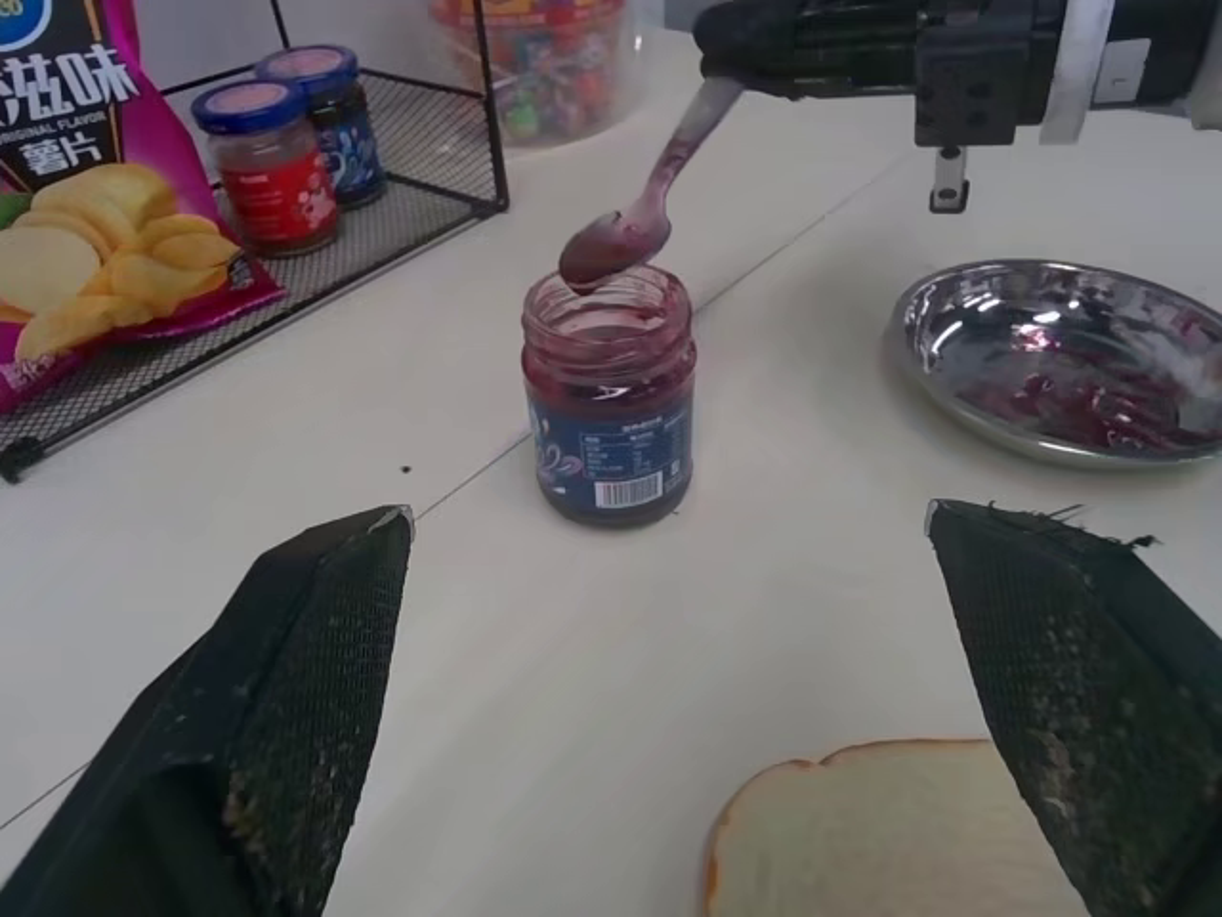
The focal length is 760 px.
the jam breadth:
5.4 centimetres
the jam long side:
8.4 centimetres
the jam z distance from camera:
22.9 centimetres
